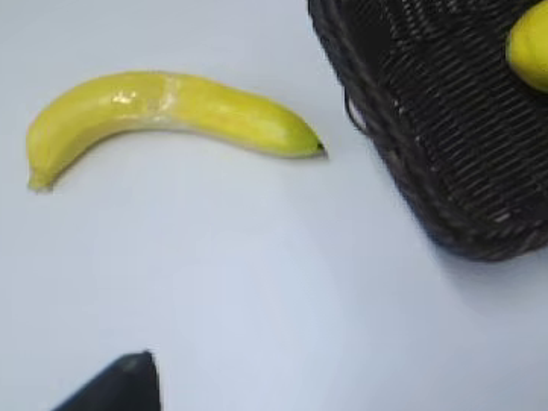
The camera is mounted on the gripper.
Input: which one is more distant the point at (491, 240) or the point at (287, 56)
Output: The point at (287, 56).
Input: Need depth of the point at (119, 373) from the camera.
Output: 110 millimeters.
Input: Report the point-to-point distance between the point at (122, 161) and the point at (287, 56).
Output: 131 millimeters.
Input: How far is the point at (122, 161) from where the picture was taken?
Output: 507 millimeters.
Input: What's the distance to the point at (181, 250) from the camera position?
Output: 482 millimeters.
